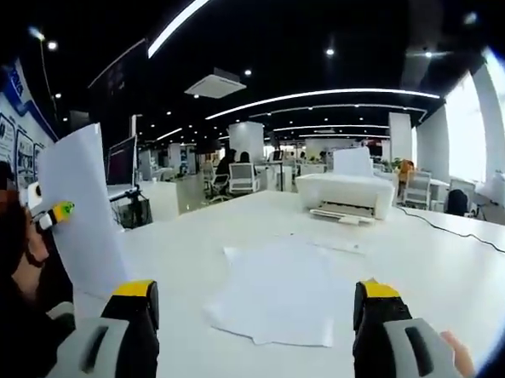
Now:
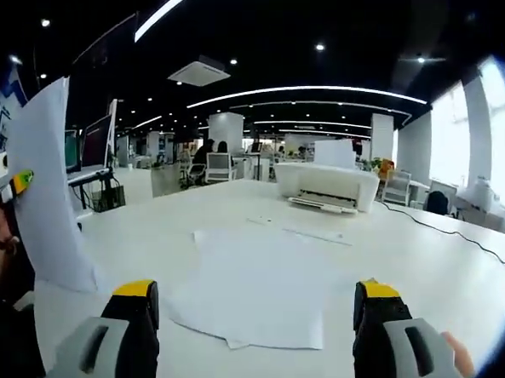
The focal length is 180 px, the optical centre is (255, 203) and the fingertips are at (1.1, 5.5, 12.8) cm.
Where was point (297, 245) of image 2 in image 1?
[317, 257]
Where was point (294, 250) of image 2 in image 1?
[314, 262]
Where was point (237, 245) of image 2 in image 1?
[263, 259]
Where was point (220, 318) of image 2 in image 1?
[248, 321]
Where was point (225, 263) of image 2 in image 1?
[252, 275]
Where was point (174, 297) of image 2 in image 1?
[209, 305]
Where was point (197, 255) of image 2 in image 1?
[226, 269]
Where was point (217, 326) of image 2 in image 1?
[245, 327]
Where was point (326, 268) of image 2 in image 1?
[343, 278]
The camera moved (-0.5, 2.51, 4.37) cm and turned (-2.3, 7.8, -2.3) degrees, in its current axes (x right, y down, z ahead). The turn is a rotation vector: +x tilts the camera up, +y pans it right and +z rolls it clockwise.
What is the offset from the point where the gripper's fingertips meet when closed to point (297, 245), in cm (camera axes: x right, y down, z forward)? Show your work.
In image 1: (317, 257)
Lens distortion: small
Without the rotation = (317, 257) rotated by (2.3, -7.8, 2.3) degrees = (288, 249)
Disparity in x = 288 - 297 = -9 px, too small to triangulate
Depth by eye ≈ 37.5 cm
Right of the camera ≈ 9.1 cm
Down from the camera ≈ 9.2 cm
Offset = (right, down, depth) - fingertips = (9.1, 9.2, 37.5) - (1.1, 5.5, 12.8) = (8.0, 3.7, 24.7) cm
Between the fingers? no
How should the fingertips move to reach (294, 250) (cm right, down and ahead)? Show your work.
In image 1: (314, 262)
Lens distortion: too large to triangulate
Depth by eye ≈ 35.4 cm
Right of the camera ≈ 7.9 cm
Down from the camera ≈ 9.7 cm
Offset = (right, down, depth) - fingertips = (7.9, 9.7, 35.4) - (1.1, 5.5, 12.8) = (6.8, 4.2, 22.6) cm
Between the fingers? no
